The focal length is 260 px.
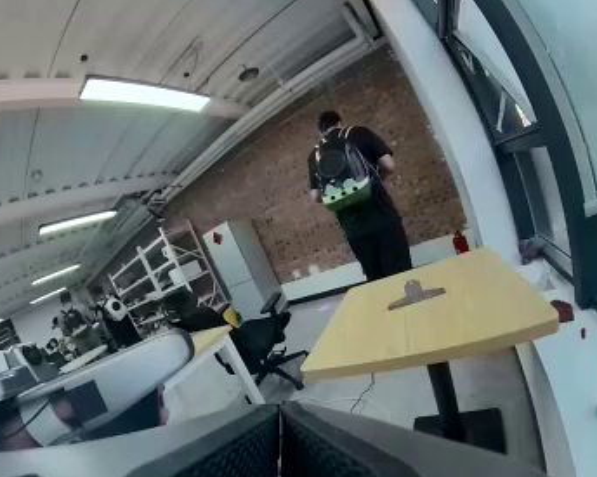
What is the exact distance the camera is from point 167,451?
5.4 centimetres

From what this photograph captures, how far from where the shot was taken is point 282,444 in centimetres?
8.7

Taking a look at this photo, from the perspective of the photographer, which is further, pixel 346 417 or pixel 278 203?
pixel 278 203

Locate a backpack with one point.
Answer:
(347, 193)

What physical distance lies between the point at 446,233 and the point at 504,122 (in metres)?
1.614

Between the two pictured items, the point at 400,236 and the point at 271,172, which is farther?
the point at 271,172

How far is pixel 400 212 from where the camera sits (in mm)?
2863

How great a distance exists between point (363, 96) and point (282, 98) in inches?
35.73

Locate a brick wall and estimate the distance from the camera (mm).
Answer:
(282, 203), 3371 mm

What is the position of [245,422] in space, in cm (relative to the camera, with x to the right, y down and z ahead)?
(-1.9, 6.6, 8.0)

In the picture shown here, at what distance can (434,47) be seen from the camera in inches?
56.46

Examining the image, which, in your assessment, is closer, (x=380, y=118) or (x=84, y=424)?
(x=84, y=424)

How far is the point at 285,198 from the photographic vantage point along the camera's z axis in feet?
10.945

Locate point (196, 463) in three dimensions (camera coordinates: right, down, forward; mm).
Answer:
(-27, 60, 52)

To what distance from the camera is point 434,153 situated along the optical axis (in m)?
2.549

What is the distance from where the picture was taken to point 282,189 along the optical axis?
332.2 centimetres

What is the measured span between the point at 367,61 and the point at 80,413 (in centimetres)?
331.7

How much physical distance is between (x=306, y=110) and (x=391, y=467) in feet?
10.938

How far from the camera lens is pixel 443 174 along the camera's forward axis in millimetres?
2568
